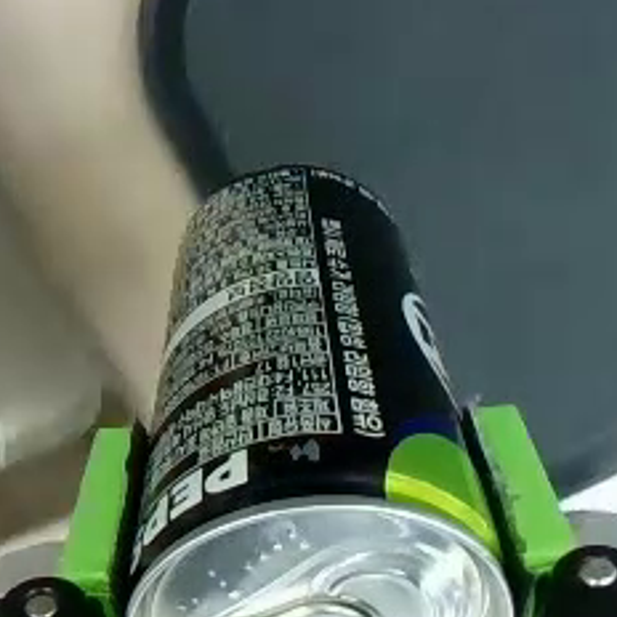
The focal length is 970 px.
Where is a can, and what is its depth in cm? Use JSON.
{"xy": [320, 607], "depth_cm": 10.5}
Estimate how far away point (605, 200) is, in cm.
32.0
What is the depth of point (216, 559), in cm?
10.3
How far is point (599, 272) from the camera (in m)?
0.331
